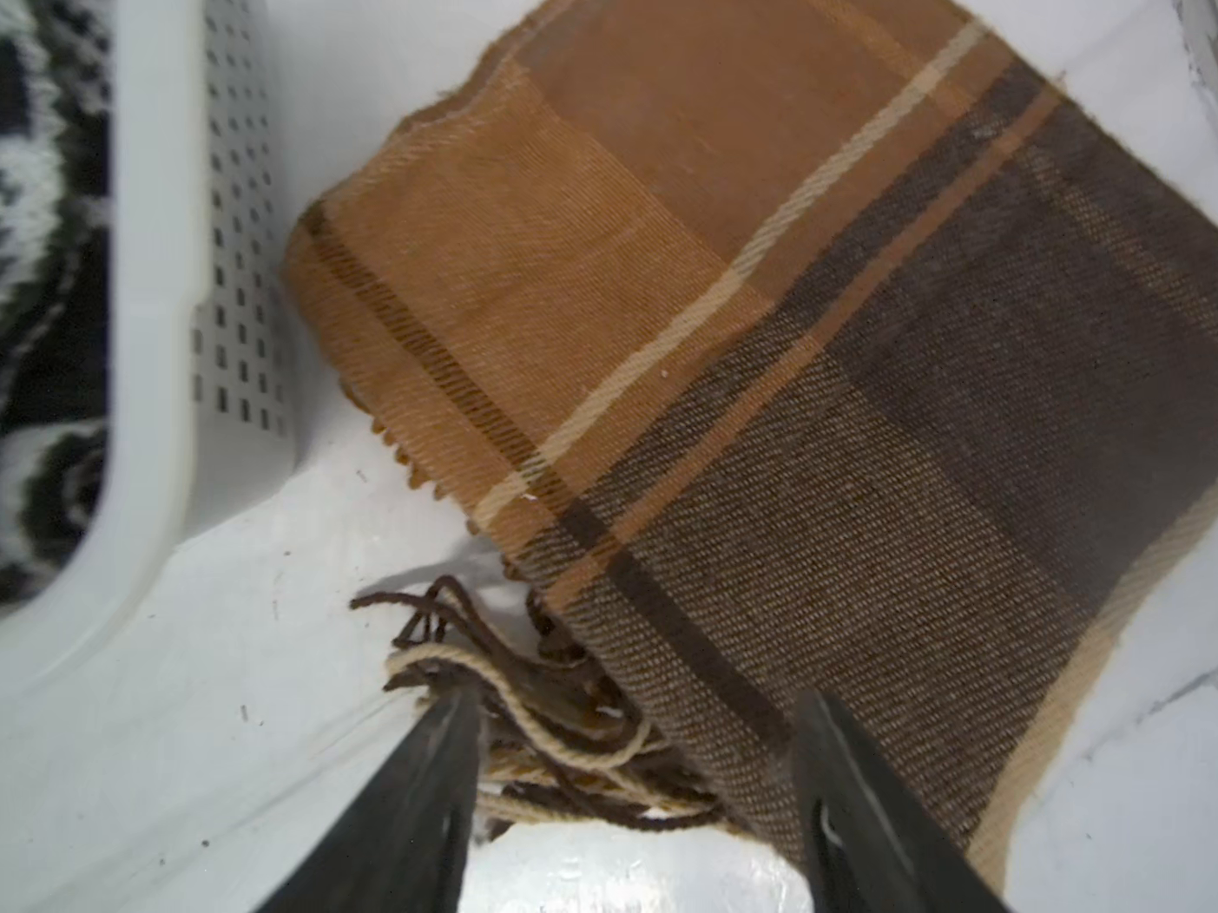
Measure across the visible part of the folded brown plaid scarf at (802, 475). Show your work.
Real size ≈ 25.3 cm
Edges: (395, 129), (1076, 708)
Size in the image = sqrt((1076 - 395)^2 + (708 - 129)^2) = 894 px
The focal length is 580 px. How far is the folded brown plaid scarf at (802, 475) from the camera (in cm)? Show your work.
Depth = focal length * real size / size in the image = 580 * 25.3 / 894 = 16.4 cm
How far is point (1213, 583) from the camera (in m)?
0.196
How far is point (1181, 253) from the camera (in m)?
0.176
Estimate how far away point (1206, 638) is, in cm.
19.3
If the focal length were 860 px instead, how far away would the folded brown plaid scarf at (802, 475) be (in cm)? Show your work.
Depth = focal length * real size / size in the image = 860 * 25.3 / 894 = 24.3 cm
